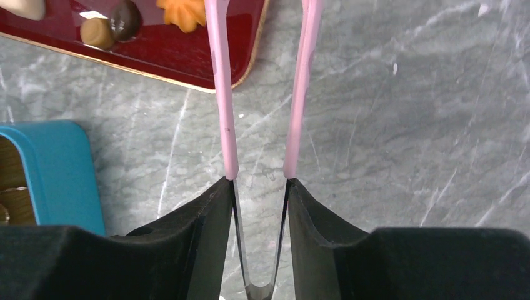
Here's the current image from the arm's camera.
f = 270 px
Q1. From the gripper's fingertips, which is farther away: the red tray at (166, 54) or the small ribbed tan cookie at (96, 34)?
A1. small ribbed tan cookie

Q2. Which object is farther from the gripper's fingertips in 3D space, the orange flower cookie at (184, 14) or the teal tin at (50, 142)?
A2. teal tin

